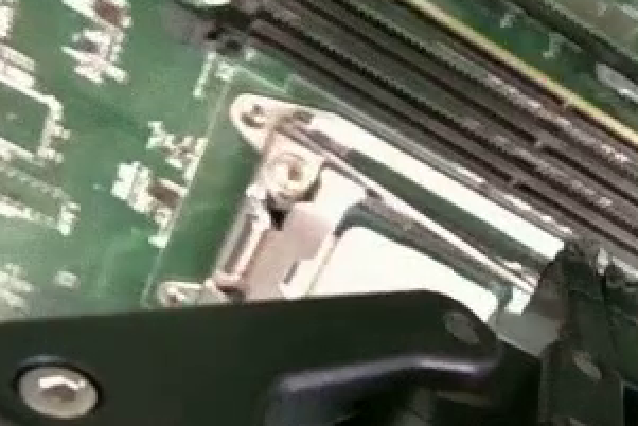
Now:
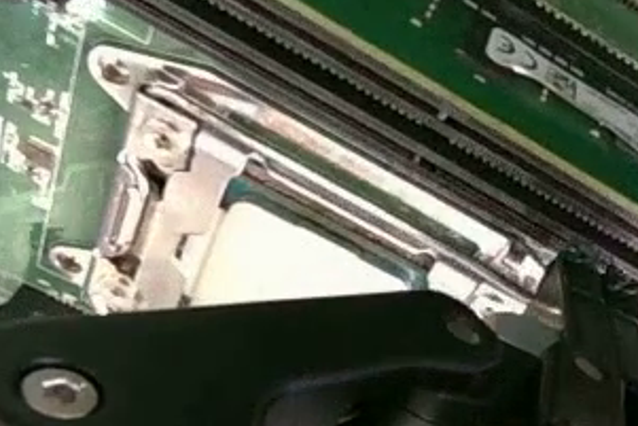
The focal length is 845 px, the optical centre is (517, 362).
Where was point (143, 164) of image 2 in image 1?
[267, 198]
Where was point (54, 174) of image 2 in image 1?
[175, 214]
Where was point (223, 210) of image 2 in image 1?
[337, 236]
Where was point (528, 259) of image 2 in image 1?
hidden
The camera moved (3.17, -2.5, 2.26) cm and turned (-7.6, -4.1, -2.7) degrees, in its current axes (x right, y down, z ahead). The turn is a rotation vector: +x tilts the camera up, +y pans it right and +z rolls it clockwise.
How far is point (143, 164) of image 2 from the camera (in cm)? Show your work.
Same point in image 1: (267, 198)
Lens distortion: small
Corrected for the turn = (267, 198) rotated by (7.6, 4.1, 2.7) degrees = (335, 72)
Parallax in x = 335 - 143 = 192 px
Pixels from centre = 335 - 517 = -182 px
Depth = (focal length * move right - pixels from centre * move ahead) / parallax = (845 * 3.17 - (-182) * 2.26) / 192 = (2678.65 - (-411.32)) / 192 = 3089.97 / 192 = 16.1 cm
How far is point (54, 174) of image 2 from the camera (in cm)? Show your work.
Same point in image 1: (175, 214)
Lens distortion: too large to triangulate
Depth ~ 17.0 cm
